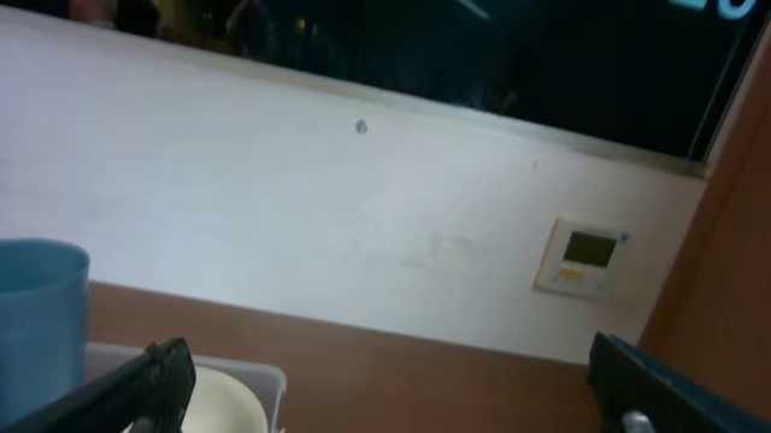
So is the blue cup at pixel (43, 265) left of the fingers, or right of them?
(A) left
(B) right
A
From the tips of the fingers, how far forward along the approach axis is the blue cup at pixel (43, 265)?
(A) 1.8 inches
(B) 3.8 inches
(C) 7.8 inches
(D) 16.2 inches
C
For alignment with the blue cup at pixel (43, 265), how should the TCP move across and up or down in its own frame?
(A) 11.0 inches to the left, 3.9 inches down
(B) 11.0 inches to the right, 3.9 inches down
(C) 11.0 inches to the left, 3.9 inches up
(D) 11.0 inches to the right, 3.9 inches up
A
